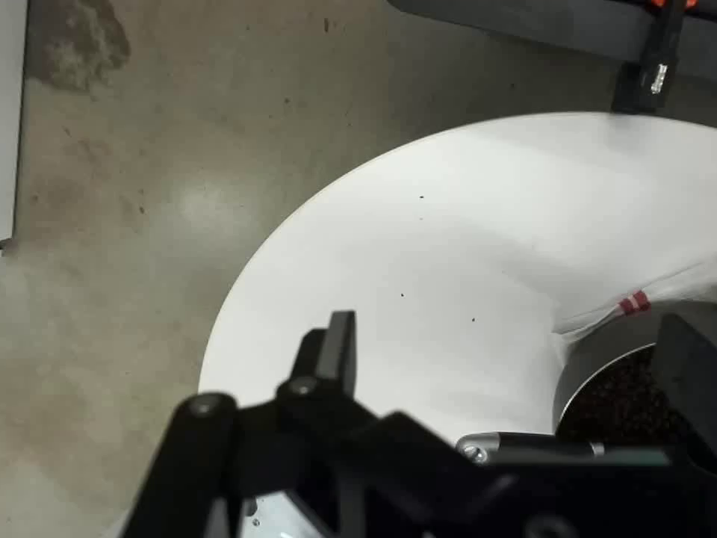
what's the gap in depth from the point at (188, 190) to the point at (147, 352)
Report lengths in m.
About 0.26 meters further away.

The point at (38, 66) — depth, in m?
Somewhere near 1.62 meters.

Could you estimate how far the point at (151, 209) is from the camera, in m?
1.66 meters.

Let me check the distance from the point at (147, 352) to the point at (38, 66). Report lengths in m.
I'd say 0.90 meters.

